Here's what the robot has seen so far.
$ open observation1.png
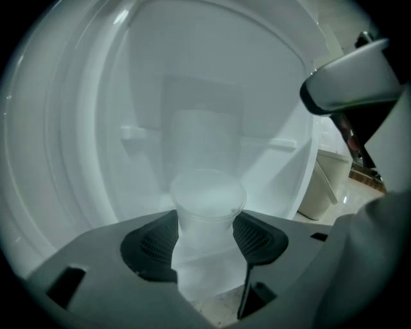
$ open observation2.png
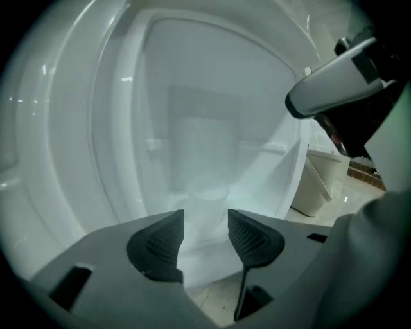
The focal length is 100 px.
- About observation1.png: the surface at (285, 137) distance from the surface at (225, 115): 0.139 m
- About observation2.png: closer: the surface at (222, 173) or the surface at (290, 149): The surface at (290, 149)
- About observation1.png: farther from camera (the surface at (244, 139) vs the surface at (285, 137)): The surface at (244, 139)
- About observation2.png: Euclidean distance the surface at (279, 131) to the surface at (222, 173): 0.184 m
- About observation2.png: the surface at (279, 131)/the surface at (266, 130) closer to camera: The surface at (279, 131)
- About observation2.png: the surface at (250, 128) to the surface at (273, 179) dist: 0.143 m
